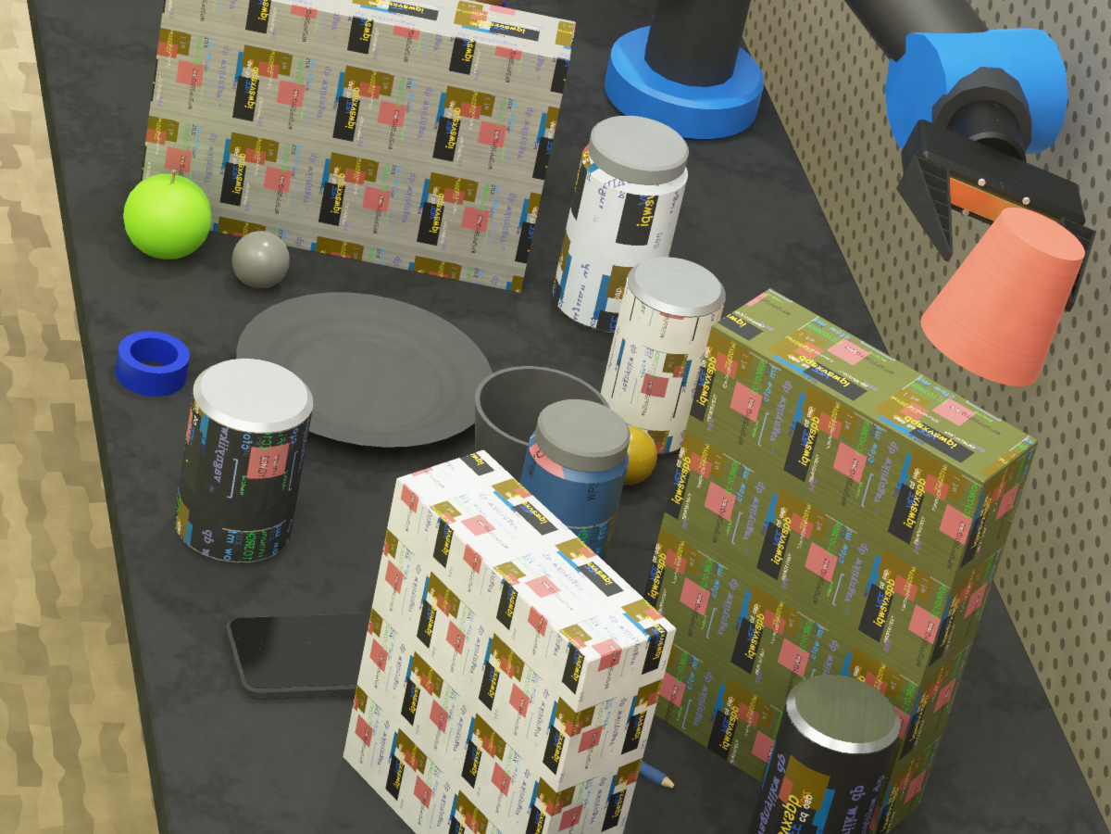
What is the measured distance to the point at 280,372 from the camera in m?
2.146

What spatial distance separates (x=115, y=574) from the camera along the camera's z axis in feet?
10.263

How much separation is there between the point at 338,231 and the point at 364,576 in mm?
357

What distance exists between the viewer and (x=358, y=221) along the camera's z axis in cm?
244.0

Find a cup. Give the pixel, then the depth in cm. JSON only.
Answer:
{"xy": [1006, 298], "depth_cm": 223.6}

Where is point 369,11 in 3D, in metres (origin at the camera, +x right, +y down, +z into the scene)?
(-0.126, -0.275, 2.356)

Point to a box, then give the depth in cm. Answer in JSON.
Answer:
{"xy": [501, 665], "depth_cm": 188.3}

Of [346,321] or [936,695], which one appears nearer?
[936,695]

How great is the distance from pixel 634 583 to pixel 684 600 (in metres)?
0.157

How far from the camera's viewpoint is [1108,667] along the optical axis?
2.526m

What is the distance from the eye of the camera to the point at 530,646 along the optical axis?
1.857 m

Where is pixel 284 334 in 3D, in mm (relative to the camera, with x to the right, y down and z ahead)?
(-184, -56, 2352)

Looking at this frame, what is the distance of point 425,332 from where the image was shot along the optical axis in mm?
2381

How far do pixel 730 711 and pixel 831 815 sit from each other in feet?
0.435

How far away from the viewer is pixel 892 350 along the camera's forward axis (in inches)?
116.60

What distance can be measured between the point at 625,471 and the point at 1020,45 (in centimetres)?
60.2

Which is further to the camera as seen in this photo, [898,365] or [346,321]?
[346,321]

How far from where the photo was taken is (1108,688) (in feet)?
8.285

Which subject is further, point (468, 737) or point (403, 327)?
point (403, 327)
